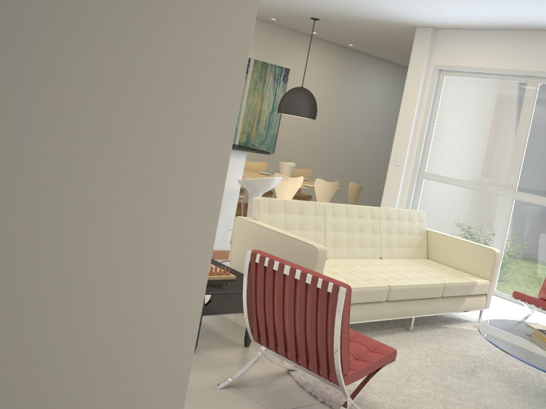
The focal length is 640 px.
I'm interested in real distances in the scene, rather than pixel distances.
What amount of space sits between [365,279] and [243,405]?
1990mm

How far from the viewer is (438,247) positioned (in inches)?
262

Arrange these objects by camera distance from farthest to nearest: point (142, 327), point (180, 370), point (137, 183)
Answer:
1. point (180, 370)
2. point (142, 327)
3. point (137, 183)

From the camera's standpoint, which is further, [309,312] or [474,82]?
[474,82]

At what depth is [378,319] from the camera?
517cm

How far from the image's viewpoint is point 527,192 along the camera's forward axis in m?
7.57

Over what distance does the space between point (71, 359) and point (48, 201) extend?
1.55 ft

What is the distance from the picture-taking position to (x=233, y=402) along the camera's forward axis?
3.56 meters

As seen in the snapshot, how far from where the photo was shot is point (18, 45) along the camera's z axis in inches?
60.7

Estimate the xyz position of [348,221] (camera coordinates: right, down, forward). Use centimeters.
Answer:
(69, 15, 593)

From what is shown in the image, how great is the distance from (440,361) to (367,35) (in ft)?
21.3

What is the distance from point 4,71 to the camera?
1.53 meters

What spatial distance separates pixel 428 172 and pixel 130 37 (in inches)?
287

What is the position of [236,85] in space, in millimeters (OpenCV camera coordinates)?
(-117, -376, 2005)

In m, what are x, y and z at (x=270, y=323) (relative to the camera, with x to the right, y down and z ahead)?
(-0.02, 0.66, 3.64)

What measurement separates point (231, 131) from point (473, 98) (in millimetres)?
6760

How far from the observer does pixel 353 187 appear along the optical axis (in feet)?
31.5

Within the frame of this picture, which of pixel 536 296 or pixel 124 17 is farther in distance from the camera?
pixel 536 296

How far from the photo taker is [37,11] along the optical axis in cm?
155

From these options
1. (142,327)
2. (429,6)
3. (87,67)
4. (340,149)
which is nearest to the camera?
(87,67)

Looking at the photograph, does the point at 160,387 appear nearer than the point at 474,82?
Yes

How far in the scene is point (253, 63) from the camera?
10524 millimetres

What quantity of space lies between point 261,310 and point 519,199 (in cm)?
501
